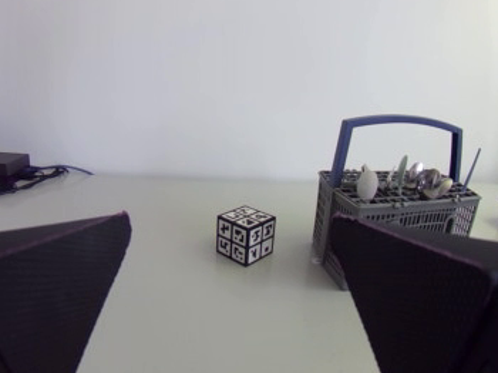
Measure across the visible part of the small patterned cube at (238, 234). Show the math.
Physical size ≈ 8.2 cm
Opposite edges: (216, 232), (272, 239)
Apparent size = sqrt((272 - 216)^2 + (239 - 232)^2) = 56 px
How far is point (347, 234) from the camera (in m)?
0.097
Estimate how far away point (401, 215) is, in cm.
34.6
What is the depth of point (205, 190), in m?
0.733
